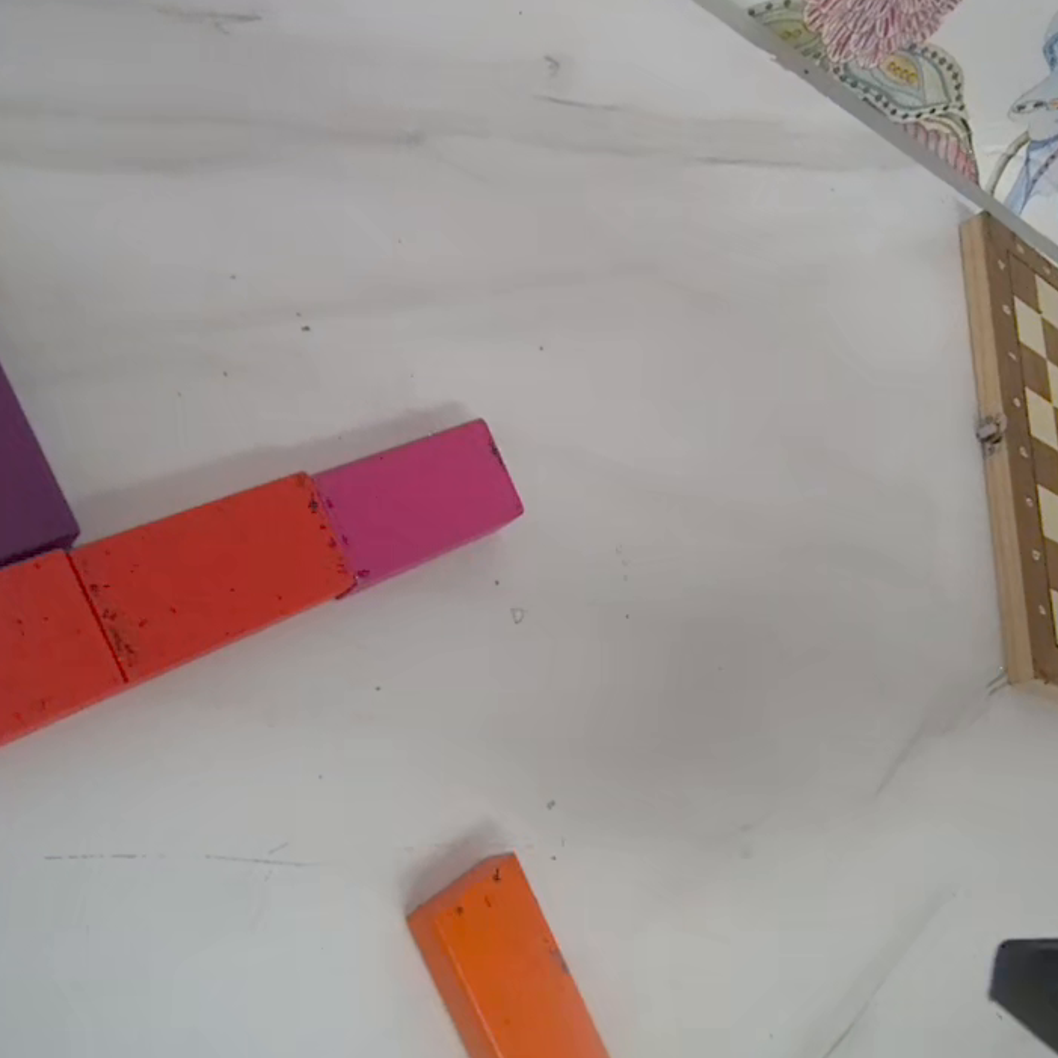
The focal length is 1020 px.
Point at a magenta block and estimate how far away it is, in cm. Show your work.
Location: (429, 494)
Edge pixels: (397, 446), (441, 552)
Size in the image = sqrt((441 - 397)^2 + (552 - 446)^2) = 115 px
Actual size: about 2.9 cm
Depth = focal length * actual size / size in the image = 1020 * 2.9 / 115 = 25.7 cm
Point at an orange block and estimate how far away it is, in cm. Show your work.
Location: (480, 927)
Edge pixels: (459, 1031), (571, 979)
Size in the image = sqrt((571 - 459)^2 + (1031 - 979)^2) = 123 px
Actual size: about 3.0 cm
Depth = focal length * actual size / size in the image = 1020 * 3.0 / 123 = 24.9 cm
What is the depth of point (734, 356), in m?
0.39
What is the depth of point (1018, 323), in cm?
52.1
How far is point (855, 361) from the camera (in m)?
0.45
